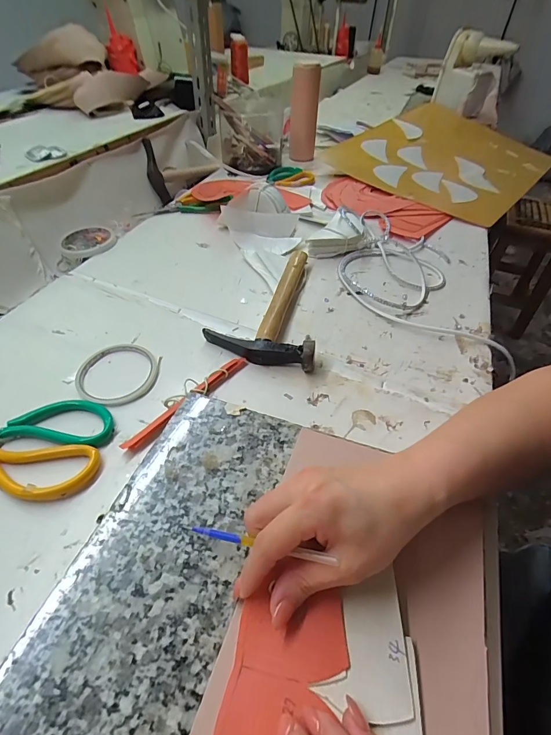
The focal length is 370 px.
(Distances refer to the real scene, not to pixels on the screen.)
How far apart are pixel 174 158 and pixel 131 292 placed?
51.1 centimetres

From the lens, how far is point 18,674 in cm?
22.2

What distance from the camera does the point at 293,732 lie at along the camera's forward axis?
0.192 m

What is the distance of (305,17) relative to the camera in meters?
1.623

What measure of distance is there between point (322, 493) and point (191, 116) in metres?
0.942

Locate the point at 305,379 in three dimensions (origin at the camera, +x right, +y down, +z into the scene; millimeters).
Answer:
(34, 14, 425)

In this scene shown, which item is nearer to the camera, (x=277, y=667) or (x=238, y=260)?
(x=277, y=667)

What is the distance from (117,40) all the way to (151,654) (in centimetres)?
128.1

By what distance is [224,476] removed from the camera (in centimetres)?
31.4

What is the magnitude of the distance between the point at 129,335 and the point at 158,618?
12.60 inches

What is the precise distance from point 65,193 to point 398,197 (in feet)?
2.041

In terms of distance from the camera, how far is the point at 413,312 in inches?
20.40

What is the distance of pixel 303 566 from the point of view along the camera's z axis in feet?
0.775

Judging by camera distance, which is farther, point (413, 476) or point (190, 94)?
point (190, 94)

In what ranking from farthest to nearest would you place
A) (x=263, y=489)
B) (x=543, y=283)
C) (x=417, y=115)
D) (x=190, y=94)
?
1. (x=543, y=283)
2. (x=417, y=115)
3. (x=190, y=94)
4. (x=263, y=489)

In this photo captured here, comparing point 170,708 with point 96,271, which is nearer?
point 170,708

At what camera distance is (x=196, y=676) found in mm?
224

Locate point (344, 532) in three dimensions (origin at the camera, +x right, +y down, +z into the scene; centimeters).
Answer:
(4.0, 9.7, 21.9)

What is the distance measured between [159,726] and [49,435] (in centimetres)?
25.3

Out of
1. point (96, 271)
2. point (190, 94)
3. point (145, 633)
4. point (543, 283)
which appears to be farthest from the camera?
point (543, 283)

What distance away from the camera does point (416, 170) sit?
35.05 inches

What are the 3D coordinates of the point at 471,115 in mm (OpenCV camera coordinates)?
(649, -833, 1234)

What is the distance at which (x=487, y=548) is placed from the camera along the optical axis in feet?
0.916
